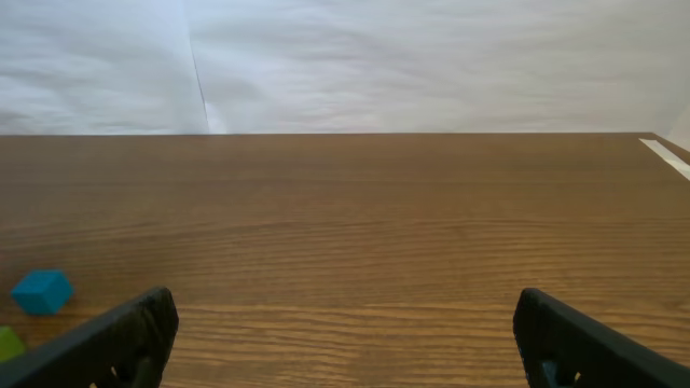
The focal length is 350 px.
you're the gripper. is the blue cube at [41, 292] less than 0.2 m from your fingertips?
Nope
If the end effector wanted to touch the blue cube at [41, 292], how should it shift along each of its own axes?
0.257 m left; 0.136 m down; 0.143 m forward
